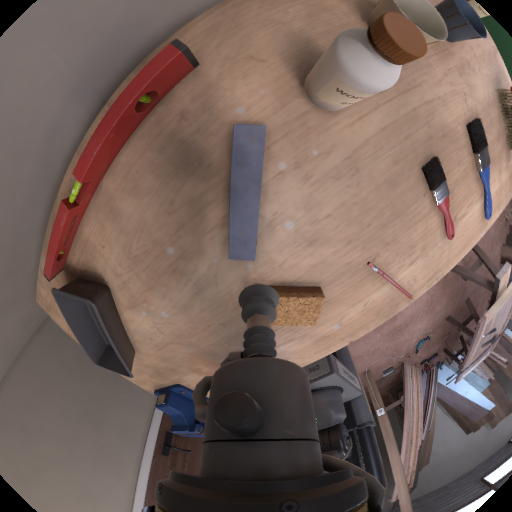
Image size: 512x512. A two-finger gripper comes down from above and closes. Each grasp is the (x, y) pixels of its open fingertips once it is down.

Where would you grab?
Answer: [[429, 212], [450, 182]]

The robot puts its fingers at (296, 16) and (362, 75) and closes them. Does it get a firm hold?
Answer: No

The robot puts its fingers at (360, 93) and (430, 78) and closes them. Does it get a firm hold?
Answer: No

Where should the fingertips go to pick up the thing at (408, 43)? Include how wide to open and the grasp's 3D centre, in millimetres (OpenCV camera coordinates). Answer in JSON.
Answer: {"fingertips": [[346, 23], [404, 85]], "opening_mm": 58, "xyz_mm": [80, -134, 67]}

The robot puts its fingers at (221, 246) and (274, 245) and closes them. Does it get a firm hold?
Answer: No

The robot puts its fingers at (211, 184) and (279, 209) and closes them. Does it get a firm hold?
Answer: Yes

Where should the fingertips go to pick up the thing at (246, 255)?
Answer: [[221, 194], [269, 197]]

